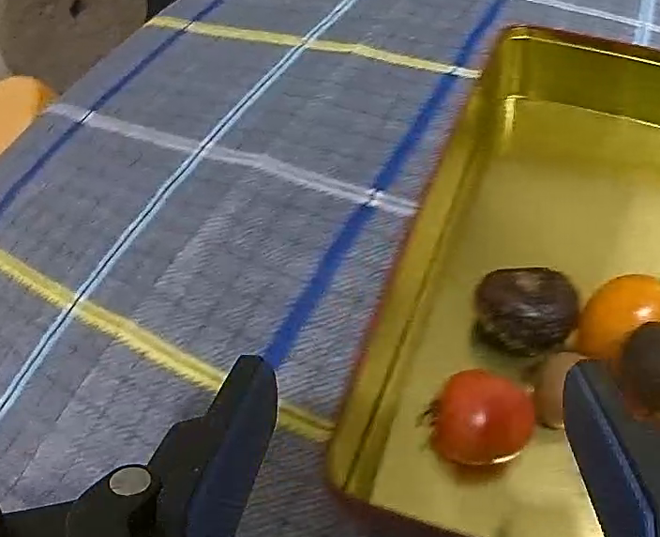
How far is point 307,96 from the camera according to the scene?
321 millimetres

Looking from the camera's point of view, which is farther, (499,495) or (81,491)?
(81,491)

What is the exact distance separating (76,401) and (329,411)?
0.360 ft

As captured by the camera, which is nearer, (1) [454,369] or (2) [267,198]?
(1) [454,369]

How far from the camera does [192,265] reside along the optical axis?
260 millimetres

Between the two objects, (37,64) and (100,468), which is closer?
(100,468)

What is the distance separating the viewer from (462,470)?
0.615 ft

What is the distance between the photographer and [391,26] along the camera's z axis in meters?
0.355

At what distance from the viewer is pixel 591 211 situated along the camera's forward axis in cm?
24.3

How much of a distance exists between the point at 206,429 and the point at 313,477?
11.4 cm

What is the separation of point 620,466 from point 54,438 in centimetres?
21.6

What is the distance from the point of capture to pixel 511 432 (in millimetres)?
171

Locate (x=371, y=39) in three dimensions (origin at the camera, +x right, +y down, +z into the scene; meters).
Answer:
(0.024, -0.146, 0.348)

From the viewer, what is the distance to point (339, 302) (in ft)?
0.777

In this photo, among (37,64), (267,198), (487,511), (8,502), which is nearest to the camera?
(487,511)

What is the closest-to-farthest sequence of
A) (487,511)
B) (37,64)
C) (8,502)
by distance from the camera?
(487,511) → (8,502) → (37,64)

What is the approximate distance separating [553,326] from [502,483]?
0.188 ft

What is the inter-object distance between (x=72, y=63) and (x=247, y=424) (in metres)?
1.553

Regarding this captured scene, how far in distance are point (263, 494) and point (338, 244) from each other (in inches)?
4.44

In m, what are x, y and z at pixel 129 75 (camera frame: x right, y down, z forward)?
(-0.142, -0.128, 0.365)

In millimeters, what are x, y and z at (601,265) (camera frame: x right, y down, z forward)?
(115, 0, 226)

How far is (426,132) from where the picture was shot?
0.289 meters

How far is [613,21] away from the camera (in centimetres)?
33.5
